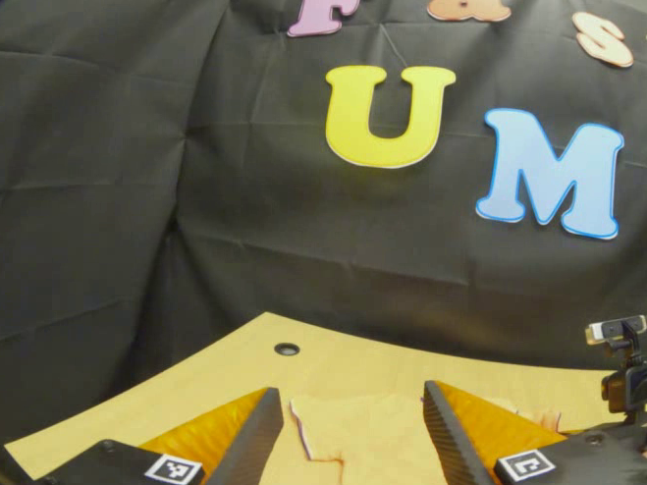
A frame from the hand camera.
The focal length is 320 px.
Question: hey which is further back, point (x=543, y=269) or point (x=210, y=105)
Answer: point (x=210, y=105)

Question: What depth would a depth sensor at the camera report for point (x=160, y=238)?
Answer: roughly 103.7 centimeters

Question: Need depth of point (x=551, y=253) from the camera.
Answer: roughly 60.7 centimeters

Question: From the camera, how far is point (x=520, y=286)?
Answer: roughly 64.5 centimeters

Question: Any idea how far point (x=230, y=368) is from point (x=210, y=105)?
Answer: roughly 99.0 centimeters

